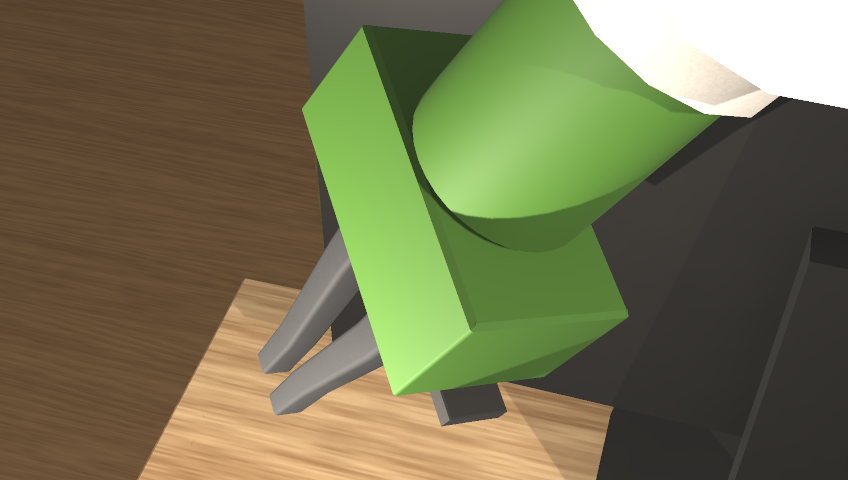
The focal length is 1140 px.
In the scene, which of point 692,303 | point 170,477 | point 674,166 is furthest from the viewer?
point 170,477

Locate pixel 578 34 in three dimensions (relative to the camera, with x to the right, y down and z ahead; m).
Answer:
(0.036, -0.048, 0.265)

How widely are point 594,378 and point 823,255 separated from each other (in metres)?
0.189

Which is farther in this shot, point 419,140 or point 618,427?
point 618,427

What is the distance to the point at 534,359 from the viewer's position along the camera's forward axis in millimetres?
344

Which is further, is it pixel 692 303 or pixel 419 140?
pixel 692 303

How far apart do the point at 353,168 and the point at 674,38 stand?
127 mm

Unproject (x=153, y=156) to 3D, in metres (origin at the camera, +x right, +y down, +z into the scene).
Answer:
(-0.532, -0.164, 2.247)

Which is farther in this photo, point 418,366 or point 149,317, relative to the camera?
point 149,317

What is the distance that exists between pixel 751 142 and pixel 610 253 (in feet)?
0.362

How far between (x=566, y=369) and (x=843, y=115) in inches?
9.91

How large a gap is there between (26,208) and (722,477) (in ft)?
5.465

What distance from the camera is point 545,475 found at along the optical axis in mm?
804

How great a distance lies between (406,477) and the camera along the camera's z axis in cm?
80.2

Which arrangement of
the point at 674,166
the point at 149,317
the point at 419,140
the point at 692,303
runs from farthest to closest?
the point at 149,317, the point at 692,303, the point at 674,166, the point at 419,140

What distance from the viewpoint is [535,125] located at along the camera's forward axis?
0.930 feet

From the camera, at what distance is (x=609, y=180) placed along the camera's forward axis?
0.293 metres

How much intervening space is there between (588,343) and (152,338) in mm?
1653

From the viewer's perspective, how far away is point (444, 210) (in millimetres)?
316

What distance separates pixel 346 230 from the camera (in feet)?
1.149

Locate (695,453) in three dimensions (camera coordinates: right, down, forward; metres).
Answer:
(0.191, 0.150, 0.805)

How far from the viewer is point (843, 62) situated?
0.220 meters

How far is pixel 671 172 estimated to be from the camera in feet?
1.913
